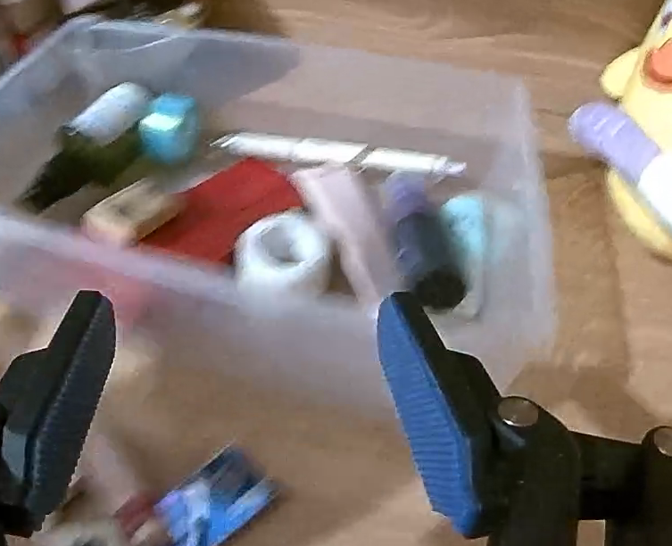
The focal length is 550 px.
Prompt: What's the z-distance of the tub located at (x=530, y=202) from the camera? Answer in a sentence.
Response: Looking through the camera, the tub located at (x=530, y=202) is about 20.0 cm away.

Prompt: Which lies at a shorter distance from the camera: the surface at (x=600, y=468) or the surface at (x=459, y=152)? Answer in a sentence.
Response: Of the surface at (x=600, y=468) and the surface at (x=459, y=152), nearest the camera position is the surface at (x=600, y=468).

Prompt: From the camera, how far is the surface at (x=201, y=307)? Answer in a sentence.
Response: The surface at (x=201, y=307) has a depth from the camera of 17.9 cm.

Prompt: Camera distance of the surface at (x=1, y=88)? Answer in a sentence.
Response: The surface at (x=1, y=88) sits 22.4 cm from the camera.

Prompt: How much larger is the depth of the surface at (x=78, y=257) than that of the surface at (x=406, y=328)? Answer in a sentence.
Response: In this image, the surface at (x=78, y=257) is behind the surface at (x=406, y=328) by roughly 6.6 cm.

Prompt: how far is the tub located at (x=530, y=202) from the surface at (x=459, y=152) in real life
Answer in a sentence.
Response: The actual distance between the surface at (x=459, y=152) and the tub located at (x=530, y=202) is close to 10.0 cm.

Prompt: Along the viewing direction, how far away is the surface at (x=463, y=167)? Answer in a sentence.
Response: The range from the camera to the surface at (x=463, y=167) is 29.4 cm.

